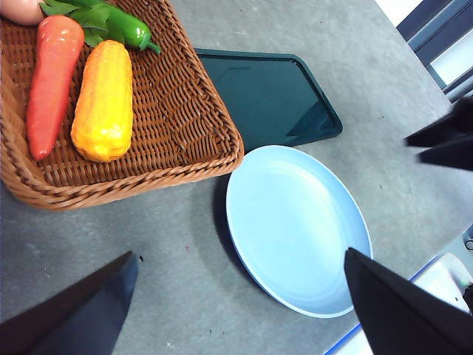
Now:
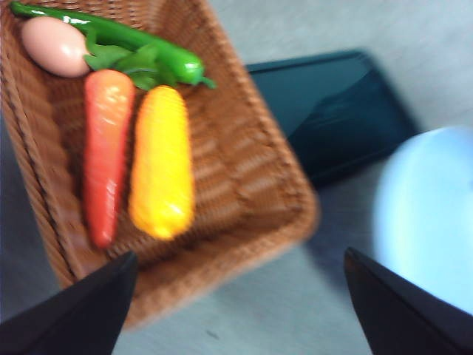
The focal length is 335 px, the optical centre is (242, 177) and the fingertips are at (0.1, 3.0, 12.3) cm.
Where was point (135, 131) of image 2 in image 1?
[83, 71]
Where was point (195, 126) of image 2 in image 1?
[141, 85]
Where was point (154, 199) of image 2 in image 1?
[96, 119]
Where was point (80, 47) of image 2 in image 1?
out of view
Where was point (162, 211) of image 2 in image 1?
[103, 130]
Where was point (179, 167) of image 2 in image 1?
[121, 99]
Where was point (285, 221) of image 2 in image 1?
[216, 158]
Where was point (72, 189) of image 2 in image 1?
[17, 112]
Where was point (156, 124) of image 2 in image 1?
[103, 63]
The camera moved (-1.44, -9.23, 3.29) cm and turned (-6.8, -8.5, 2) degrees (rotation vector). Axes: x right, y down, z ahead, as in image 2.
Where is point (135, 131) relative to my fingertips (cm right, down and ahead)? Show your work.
Match in image 1: (83, 71)
Lens distortion: small
Without the rotation = (83, 71) rotated by (6.8, 8.5, -2) degrees = (131, 38)
Disparity in y = 38 - 131 = -93 px
Pixels from centre = 38 - 177 = -139 px
Depth = (focal length * move down - pixels from centre * move ahead) / disparity = (335 * (-9.23) - (-139) * 3.29) / (-93) = (-3092.05 - (-457.31)) / (-93) = -2634.74 / (-93) = 28.3 cm
Right of the camera = (x - centre x) * depth / focal length = (135 - 242) * 28.3 / 335 = -9.0 cm
Down from the camera = (y - centre y) * depth / focal length = (131 - 177) * 28.3 / 335 = -3.9 cm
From the fingertips = (right, down, depth) - fingertips = (-9.0, -3.9, 28.3) - (0.1, 3.0, 12.3) = (-9.1, -6.9, 16.0) cm
Between the fingers? no
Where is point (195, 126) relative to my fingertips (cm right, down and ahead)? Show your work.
Match in image 1: (141, 85)
Lens distortion: small
Without the rotation = (141, 85) rotated by (6.8, 8.5, -2) degrees = (187, 47)
Disparity in y = 47 - 126 = -79 px
Pixels from centre = 47 - 177 = -130 px
Depth = (focal length * move down - pixels from centre * move ahead) / disparity = (335 * (-9.23) - (-130) * 3.29) / (-79) = (-3092.05 - (-427.7)) / (-79) = -2664.35 / (-79) = 33.7 cm
Right of the camera = (x - centre x) * depth / focal length = (195 - 242) * 33.7 / 335 = -4.7 cm
Down from the camera = (y - centre y) * depth / focal length = (126 - 177) * 33.7 / 335 = -5.1 cm
From the fingertips = (right, down, depth) - fingertips = (-4.7, -5.1, 33.7) - (0.1, 3.0, 12.3) = (-4.8, -8.1, 21.4) cm
Between the fingers? no
